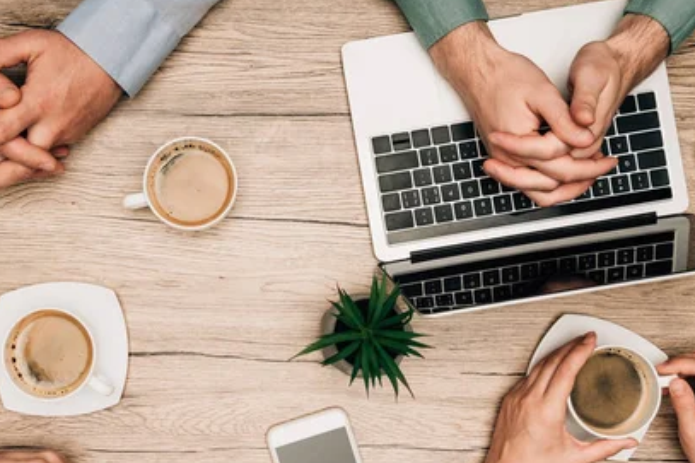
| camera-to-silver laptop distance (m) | 0.857 |
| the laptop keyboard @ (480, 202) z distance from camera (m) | 0.858 |
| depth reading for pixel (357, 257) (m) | 0.885 |
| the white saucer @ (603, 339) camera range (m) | 0.890 |
